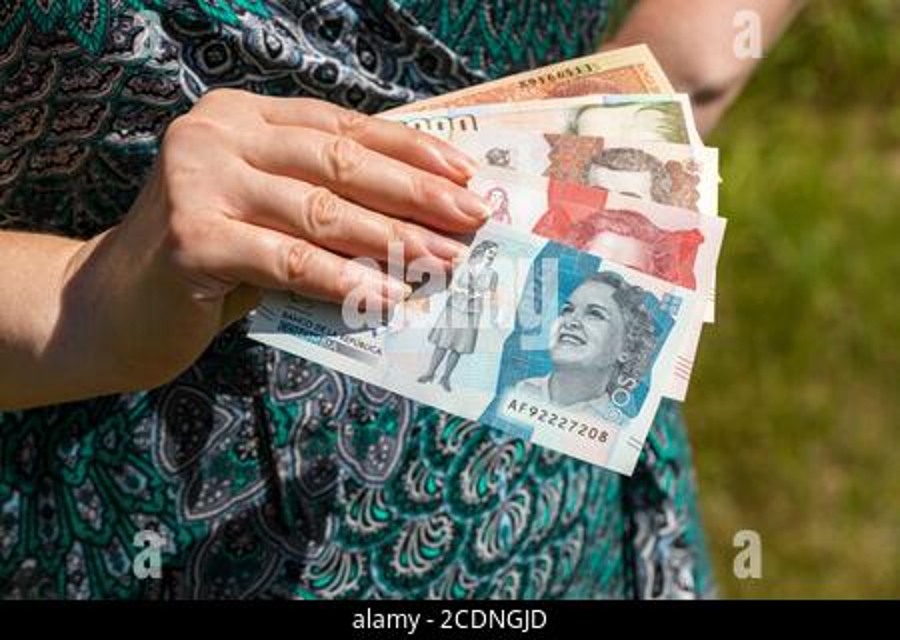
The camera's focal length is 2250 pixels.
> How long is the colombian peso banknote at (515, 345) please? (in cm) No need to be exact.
From one end to the other, the colombian peso banknote at (515, 345) is roughly 13 centimeters.
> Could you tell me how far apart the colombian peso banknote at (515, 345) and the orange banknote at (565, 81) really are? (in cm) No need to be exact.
The estimated distance from the orange banknote at (565, 81) to the colombian peso banknote at (515, 345) is 9 centimeters.
